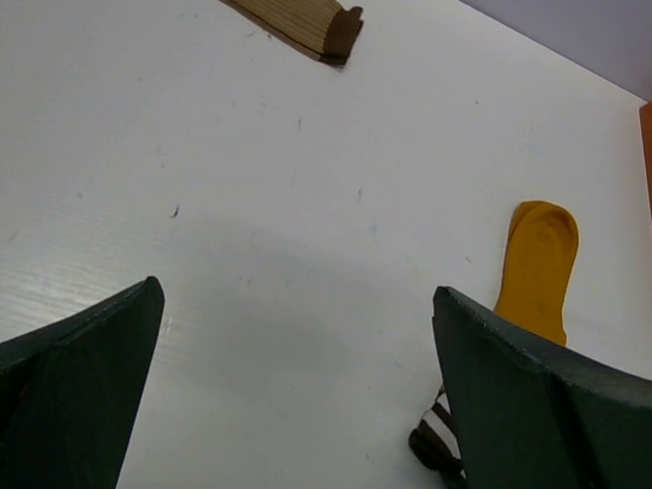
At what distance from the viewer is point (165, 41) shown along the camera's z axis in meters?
0.41

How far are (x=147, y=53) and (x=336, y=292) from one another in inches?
10.28

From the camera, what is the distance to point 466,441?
11.7cm

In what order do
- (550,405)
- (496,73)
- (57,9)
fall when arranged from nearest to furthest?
(550,405) < (57,9) < (496,73)

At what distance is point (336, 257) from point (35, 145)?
0.25 meters

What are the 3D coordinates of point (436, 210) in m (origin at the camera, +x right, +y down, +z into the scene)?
(0.108, -0.033, 0.465)

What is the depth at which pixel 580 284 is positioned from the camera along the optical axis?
1.677 feet

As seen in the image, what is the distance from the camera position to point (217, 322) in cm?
35.3

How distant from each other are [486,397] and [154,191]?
31.9cm

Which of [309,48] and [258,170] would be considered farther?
[309,48]

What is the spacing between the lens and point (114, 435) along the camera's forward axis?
114 mm

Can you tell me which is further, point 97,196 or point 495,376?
point 97,196

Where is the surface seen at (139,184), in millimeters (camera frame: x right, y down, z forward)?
(-145, -47, 361)

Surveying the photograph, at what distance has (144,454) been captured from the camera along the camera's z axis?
1.015 ft

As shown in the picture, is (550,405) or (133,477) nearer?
(550,405)

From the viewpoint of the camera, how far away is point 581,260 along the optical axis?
1.712ft

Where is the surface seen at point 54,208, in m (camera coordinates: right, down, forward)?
(-0.196, -0.026, 0.332)

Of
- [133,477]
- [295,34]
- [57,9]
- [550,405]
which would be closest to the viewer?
[550,405]

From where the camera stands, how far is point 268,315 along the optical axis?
37.0 centimetres

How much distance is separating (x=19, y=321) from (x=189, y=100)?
0.22 m

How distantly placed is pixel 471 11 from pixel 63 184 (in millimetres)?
508

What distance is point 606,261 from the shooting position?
538 mm

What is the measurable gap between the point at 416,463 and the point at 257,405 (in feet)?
0.46
